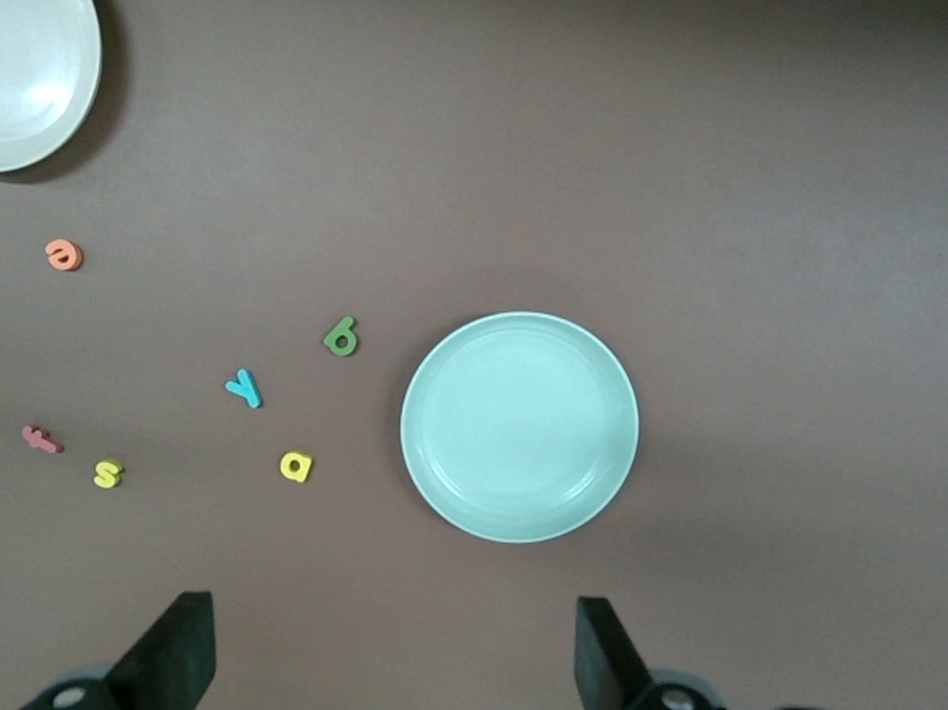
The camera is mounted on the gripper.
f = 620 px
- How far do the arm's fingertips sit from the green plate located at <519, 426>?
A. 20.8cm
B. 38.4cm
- B. 38.4cm
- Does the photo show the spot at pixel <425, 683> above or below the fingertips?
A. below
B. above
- A. below
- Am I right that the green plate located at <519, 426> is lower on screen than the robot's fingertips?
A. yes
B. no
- B. no
